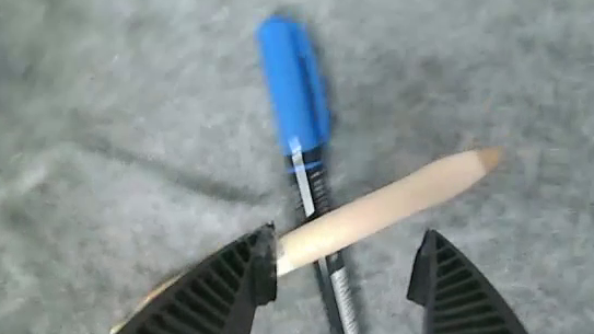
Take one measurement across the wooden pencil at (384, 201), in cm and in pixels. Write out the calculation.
True span ~ 1.0 cm
Edges: (379, 190), (394, 223)
Span in the image = sqrt((394 - 379)**2 + (223 - 190)**2) = 36 px
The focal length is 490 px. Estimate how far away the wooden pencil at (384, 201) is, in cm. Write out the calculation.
Distance = focal length * true span / span in the image = 490 * 1.0 / 36 = 13.6 cm
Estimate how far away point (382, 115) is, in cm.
15.7
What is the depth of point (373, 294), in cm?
17.0
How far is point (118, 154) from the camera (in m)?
0.17
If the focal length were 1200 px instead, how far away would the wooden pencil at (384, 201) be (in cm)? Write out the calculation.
Distance = focal length * true span / span in the image = 1200 * 1.0 / 36 = 33.3 cm
